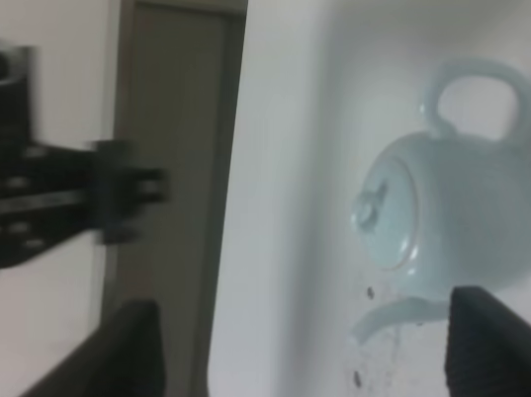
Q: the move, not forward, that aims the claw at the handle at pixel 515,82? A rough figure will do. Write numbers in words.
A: Right eleven centimetres / up zero centimetres.
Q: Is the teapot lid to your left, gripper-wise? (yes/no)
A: No.
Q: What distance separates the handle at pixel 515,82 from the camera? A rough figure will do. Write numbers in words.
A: Twenty-nine centimetres.
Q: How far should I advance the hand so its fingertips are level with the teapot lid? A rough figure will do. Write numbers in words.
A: Eleven centimetres.
